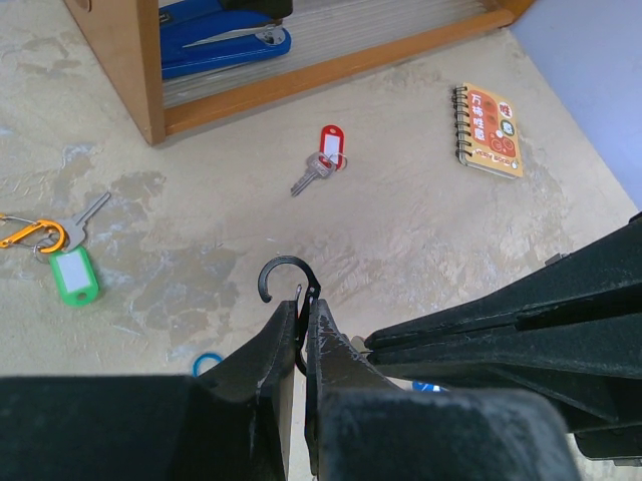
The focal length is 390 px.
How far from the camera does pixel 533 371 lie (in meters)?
0.121

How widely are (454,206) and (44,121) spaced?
364 mm

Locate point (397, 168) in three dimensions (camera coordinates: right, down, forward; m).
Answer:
(0.071, -0.075, 0.388)

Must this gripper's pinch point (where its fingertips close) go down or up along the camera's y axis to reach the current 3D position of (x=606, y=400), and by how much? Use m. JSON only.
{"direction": "down", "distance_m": 0.025}

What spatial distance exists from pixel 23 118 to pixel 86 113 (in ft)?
0.135

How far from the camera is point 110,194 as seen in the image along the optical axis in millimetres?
289

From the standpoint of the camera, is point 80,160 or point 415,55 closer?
point 80,160

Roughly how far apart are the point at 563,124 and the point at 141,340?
0.546m

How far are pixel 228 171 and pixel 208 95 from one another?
0.229ft

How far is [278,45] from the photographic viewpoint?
360 mm

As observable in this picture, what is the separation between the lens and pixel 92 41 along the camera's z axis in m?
0.300

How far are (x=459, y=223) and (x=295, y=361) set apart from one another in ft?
1.076

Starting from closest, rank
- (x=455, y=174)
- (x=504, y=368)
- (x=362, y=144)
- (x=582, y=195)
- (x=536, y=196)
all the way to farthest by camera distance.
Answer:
(x=504, y=368) < (x=362, y=144) < (x=455, y=174) < (x=536, y=196) < (x=582, y=195)

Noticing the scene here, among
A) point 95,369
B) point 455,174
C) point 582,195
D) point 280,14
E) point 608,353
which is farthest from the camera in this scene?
point 582,195

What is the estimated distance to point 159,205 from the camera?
0.299m

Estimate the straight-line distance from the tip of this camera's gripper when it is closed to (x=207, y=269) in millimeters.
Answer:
170

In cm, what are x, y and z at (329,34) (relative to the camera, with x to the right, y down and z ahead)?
(0.4, -22.1, 40.9)

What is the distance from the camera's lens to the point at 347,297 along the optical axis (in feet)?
1.079

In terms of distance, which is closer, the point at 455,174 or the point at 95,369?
the point at 95,369

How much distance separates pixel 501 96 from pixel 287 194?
0.305 m

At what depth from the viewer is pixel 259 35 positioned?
35.3 centimetres

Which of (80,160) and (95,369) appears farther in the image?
(80,160)

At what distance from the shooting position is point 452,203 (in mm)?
399

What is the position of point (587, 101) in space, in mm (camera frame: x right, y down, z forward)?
(353, -192, 521)

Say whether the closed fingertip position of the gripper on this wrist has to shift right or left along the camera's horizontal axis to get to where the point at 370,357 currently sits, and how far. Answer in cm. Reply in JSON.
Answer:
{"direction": "right", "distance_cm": 2.3}

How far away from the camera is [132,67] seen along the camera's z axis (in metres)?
0.236

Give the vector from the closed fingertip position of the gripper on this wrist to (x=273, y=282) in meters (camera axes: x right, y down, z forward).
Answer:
(-0.034, 0.006, 0.163)
